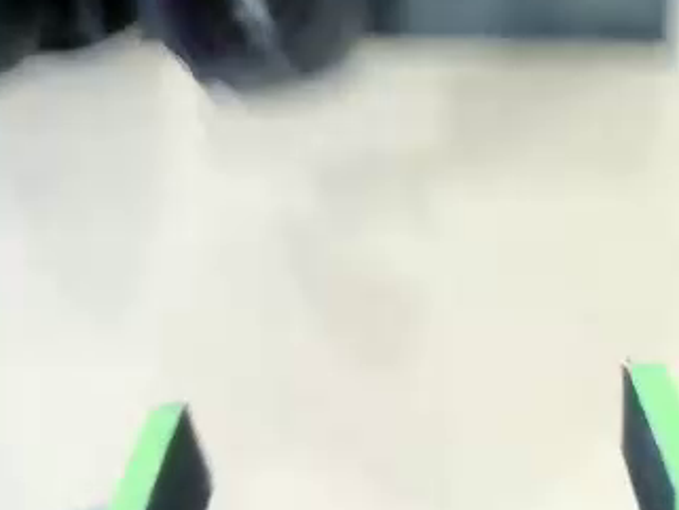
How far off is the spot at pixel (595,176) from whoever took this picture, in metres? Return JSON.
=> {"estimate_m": 0.344}
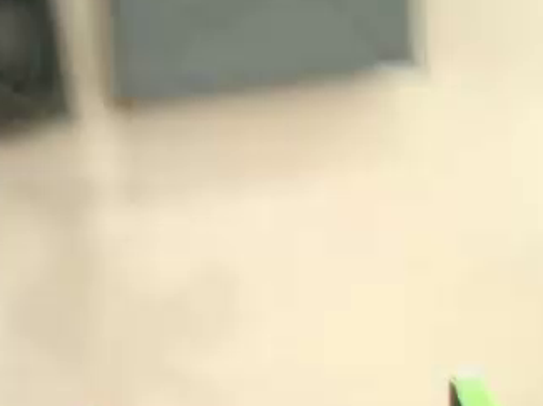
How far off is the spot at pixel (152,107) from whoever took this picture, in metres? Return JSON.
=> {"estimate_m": 0.436}
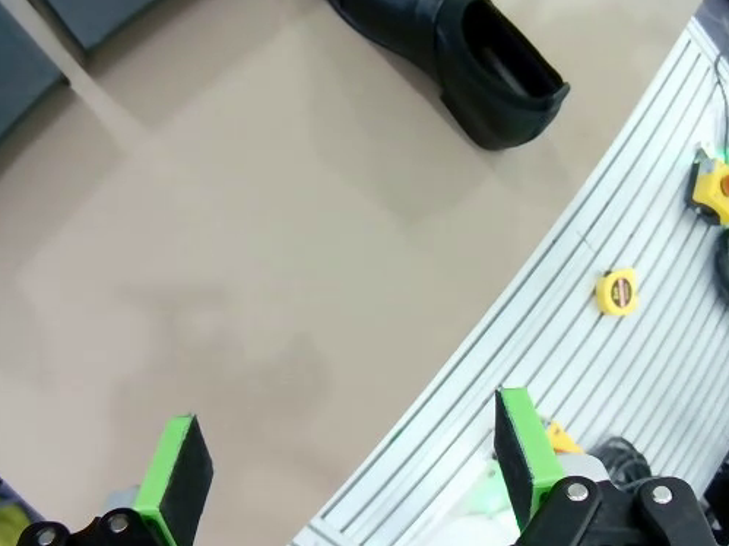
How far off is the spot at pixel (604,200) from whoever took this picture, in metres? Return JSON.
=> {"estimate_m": 0.672}
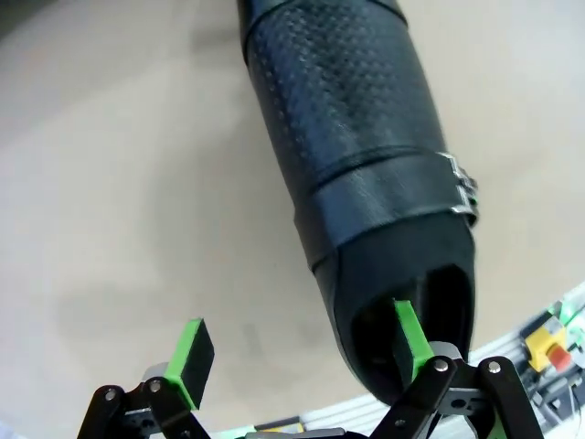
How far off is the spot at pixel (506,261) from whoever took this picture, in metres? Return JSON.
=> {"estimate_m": 0.235}
